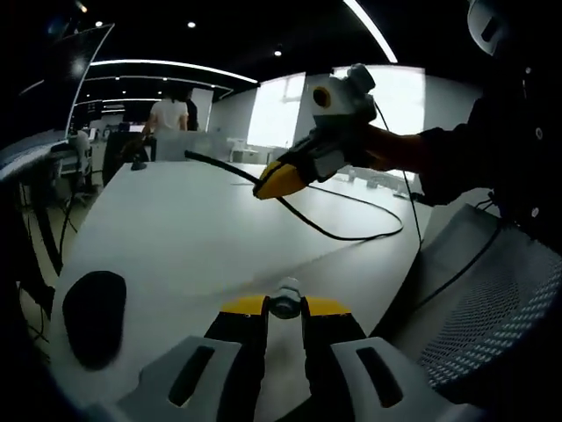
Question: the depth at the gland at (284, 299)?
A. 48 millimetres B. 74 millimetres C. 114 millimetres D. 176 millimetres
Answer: C.

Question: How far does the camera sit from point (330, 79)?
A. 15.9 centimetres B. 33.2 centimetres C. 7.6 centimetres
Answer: A.

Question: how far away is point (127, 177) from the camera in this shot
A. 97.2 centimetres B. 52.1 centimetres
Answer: B.

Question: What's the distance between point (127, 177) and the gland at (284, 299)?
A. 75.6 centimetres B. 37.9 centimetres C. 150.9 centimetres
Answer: A.

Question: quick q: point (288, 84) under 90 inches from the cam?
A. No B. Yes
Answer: A.

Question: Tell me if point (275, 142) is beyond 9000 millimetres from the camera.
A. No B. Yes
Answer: A.

